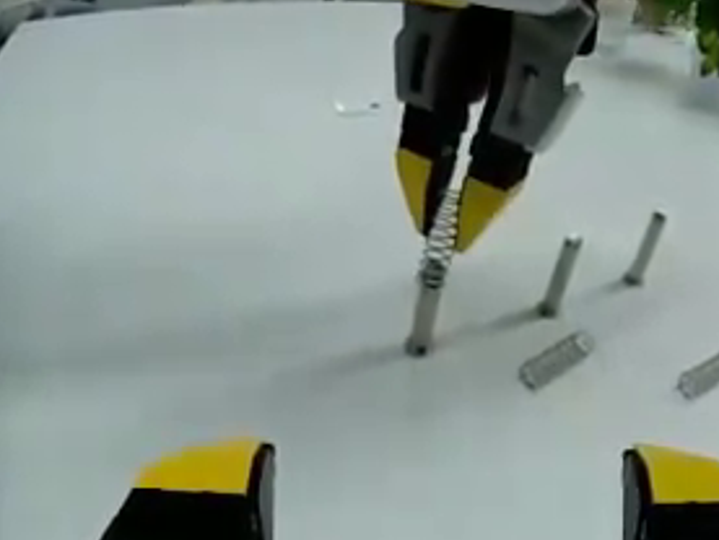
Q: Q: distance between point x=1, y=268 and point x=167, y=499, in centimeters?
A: Close to 32.4 cm.
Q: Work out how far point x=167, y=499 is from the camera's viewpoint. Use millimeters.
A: 90 mm.
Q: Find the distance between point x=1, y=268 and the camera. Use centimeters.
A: It's 32.8 cm away.
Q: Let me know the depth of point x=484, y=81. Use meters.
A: Roughly 0.233 m from the viewpoint.
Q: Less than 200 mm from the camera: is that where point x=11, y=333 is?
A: no
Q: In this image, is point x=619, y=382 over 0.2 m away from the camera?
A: yes
